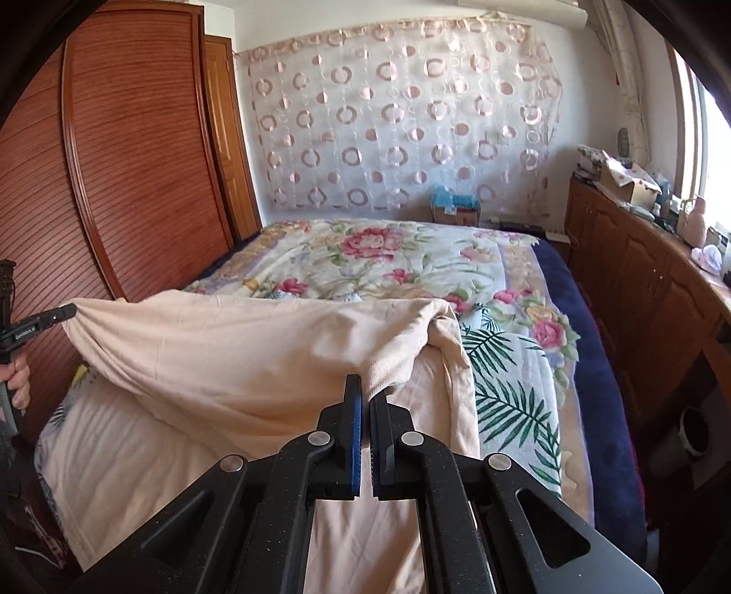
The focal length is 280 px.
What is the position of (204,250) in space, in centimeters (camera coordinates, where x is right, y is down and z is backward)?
(-73.2, -27.5, -112.2)

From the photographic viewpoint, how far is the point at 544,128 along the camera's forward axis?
123.3 cm

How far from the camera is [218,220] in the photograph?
1.185 meters

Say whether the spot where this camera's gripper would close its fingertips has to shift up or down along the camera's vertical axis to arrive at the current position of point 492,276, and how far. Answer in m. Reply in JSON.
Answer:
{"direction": "up", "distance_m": 0.153}

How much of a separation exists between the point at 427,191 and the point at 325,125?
0.857 meters

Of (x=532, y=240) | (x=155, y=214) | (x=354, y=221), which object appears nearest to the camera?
(x=155, y=214)

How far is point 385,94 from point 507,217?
1162 millimetres

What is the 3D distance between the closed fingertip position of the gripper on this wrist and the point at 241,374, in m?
0.085

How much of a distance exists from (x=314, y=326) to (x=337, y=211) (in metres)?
2.016

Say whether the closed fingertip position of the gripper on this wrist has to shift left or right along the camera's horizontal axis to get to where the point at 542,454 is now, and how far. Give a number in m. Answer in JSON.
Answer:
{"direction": "right", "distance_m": 0.153}

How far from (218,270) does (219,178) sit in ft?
1.623

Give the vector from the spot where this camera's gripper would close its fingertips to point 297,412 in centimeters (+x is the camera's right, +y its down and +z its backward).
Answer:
(-3.8, 1.9, -1.5)

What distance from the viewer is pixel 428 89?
1.344 meters

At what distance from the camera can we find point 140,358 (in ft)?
0.538

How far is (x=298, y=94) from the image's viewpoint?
1.515m

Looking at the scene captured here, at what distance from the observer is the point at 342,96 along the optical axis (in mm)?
1484

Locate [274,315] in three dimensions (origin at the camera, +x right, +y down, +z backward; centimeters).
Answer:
(-6.4, 0.4, -19.3)

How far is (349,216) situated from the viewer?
6.689 ft

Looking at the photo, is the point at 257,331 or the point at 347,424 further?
the point at 257,331

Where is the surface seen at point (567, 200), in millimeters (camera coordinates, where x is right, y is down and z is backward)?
(1402, -764, -1472)

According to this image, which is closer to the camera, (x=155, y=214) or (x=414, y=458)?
(x=414, y=458)

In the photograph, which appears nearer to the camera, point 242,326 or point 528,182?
point 242,326

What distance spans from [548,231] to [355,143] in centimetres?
148.3

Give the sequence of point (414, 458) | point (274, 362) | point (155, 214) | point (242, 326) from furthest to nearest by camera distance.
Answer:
point (155, 214) → point (242, 326) → point (274, 362) → point (414, 458)

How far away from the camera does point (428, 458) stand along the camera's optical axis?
6.9cm

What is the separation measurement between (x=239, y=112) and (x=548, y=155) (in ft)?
7.366

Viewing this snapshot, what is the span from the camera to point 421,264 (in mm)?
992
